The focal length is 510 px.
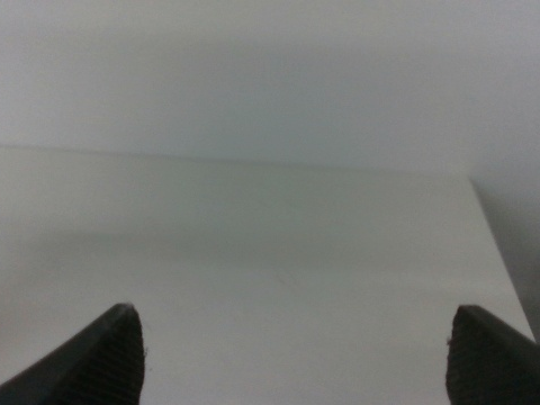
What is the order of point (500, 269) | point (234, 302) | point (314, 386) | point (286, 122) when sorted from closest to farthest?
point (314, 386)
point (234, 302)
point (500, 269)
point (286, 122)

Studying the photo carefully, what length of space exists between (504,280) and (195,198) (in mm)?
340

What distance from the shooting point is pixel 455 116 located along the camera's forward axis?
0.631m

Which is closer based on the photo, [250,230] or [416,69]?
[250,230]

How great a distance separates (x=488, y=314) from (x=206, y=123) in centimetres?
57.5

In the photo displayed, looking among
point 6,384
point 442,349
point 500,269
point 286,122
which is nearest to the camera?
point 6,384

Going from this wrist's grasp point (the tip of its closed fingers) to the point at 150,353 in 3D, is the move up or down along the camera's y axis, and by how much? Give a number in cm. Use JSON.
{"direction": "down", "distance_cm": 9.0}

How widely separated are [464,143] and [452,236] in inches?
6.19

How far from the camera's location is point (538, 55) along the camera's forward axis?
58.1 cm

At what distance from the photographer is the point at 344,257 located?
20.52 inches

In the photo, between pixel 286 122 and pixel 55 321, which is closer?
pixel 55 321

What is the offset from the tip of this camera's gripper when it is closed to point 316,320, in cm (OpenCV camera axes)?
(3.5, 7.1, 33.0)

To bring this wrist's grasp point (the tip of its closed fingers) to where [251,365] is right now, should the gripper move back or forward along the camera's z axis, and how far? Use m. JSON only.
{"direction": "forward", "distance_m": 0.286}

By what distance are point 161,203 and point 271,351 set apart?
245 mm

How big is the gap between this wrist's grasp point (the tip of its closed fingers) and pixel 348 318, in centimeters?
34.6

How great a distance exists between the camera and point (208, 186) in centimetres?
62.0

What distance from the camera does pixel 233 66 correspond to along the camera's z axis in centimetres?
61.1

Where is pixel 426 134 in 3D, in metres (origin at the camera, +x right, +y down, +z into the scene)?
(0.199, -0.086, 0.648)

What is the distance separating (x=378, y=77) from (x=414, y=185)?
0.141m

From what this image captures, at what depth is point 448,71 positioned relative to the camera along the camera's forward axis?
1.964 ft

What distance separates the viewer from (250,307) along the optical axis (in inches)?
18.00

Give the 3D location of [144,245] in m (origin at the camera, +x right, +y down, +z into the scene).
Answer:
(-0.130, 0.045, 0.523)

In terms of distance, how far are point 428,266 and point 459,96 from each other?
0.746 feet

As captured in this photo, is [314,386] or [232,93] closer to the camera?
[314,386]

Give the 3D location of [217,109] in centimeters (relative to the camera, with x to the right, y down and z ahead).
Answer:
(-6.7, -11.8, 64.6)

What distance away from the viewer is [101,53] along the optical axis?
2.008 ft

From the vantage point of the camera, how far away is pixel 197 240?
53.5 centimetres
